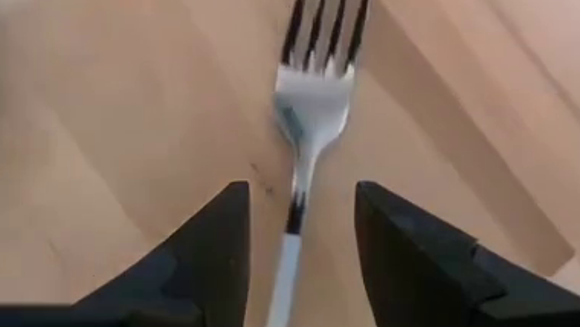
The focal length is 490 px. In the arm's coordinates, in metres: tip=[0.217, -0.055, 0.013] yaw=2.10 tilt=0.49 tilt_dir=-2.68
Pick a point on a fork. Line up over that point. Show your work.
Fork: pixel (315, 80)
Going straight down, the gripper lands at: (291, 193)
Gap right in the picture: about 0.007 m
Gap up in the picture: about 0.034 m
Picture right, in the arm's axes = (cos(yaw), sin(yaw)) = (cos(2.10), sin(2.10)) = (-0.505, 0.863)
Picture up, in the arm's axes = (-sin(yaw), cos(yaw)) = (-0.863, -0.505)
Move = gap right * picture right + gap up * picture up = 0.007 * (-0.505, 0.863) + 0.034 * (-0.863, -0.505) = (-0.033, -0.011) m
Target = tip + move = (0.217, -0.055) + (-0.033, -0.011) = (0.184, -0.066) m
Length of the move = sqrt((-0.033)^2 + (-0.011)^2) = 0.035 m
Lined up already (within 0.02 m)? 0.035 >= 0.02, so no
